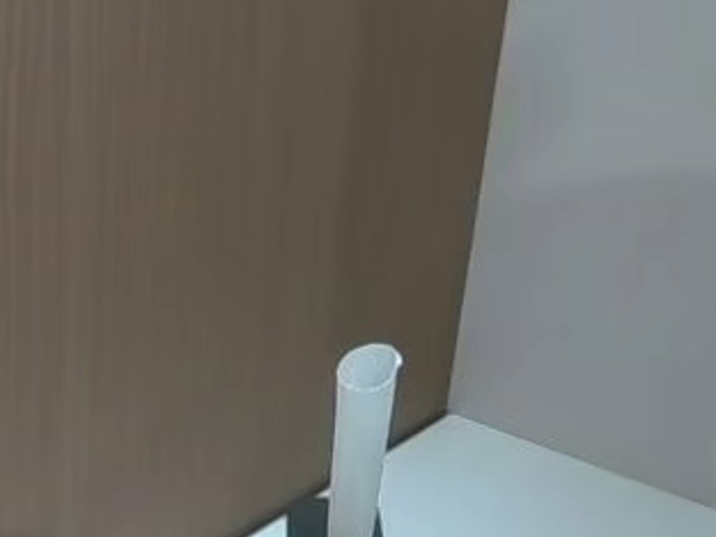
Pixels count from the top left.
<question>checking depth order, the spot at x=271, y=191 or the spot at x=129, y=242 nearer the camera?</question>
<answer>The spot at x=129, y=242</answer>
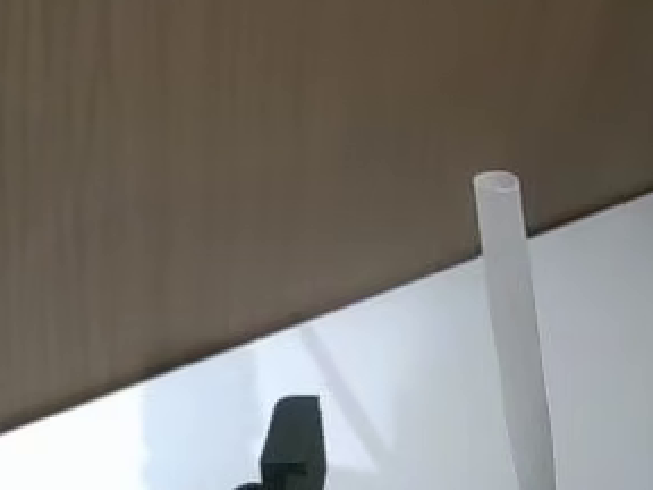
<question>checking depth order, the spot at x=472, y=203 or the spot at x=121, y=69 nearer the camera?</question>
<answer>The spot at x=121, y=69</answer>
